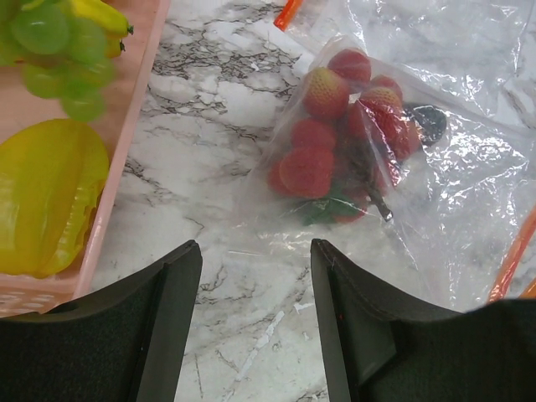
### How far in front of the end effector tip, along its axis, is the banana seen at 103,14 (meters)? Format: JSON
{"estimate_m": 0.128}

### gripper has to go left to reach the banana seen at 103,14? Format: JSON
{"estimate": true}

